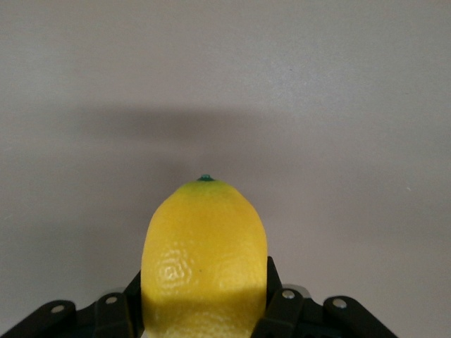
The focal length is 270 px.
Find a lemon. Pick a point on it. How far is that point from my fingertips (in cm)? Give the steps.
Where the fingertips would meet: pixel (209, 269), depth ≈ 16.4 cm
Lemon: pixel (206, 253), depth ≈ 10.9 cm
Ahead = object depth − fingertip depth = 10.9 − 16.4 = -5.5 cm
Right of the fingertips ≈ 0.2 cm
Down from the fingertips ≈ -2.6 cm
Straight-line distance = √(ahead² + right² + down²) = √((-5.5)² + 0.2² + (-2.6)²) = 6.1 cm
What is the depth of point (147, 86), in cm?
27.5
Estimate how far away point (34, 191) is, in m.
0.311
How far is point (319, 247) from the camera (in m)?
0.312
